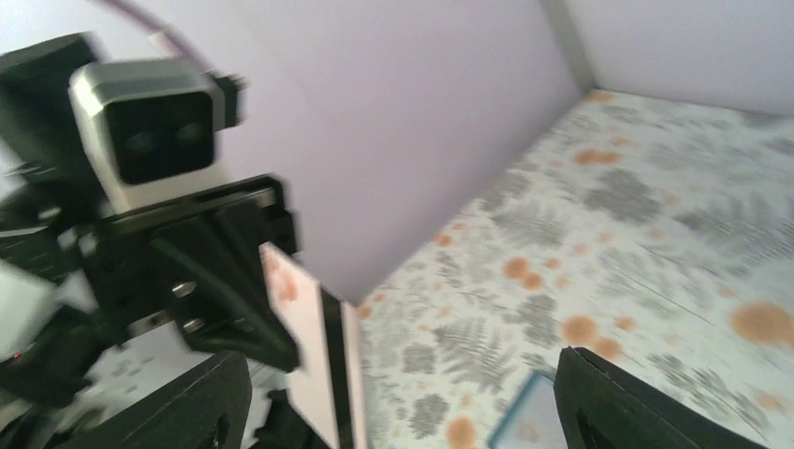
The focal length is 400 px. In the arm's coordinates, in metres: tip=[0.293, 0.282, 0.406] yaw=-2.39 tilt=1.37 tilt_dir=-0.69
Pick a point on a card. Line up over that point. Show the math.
Card: pixel (314, 346)
Spot straight below the gripper: below the picture
Offset right in the picture ≈ -0.044 m
Offset up in the picture ≈ 0.028 m
Picture right, in the arm's axes = (cos(yaw), sin(yaw)) = (cos(-2.39), sin(-2.39)) = (-0.731, -0.683)
Picture up, in the arm's axes = (-sin(yaw), cos(yaw)) = (0.683, -0.731)
Move = offset right · picture right + offset up · picture up = -0.044 · (-0.731, -0.683) + 0.028 · (0.683, -0.731) = (0.051, 0.010) m
Target = tip + move = (0.293, 0.282) + (0.051, 0.010) = (0.344, 0.292) m
Length of the move = √(0.051² + 0.010²) = 0.052 m
Lined up already (within 0.02 m)? 0.052 ≥ 0.02, so no
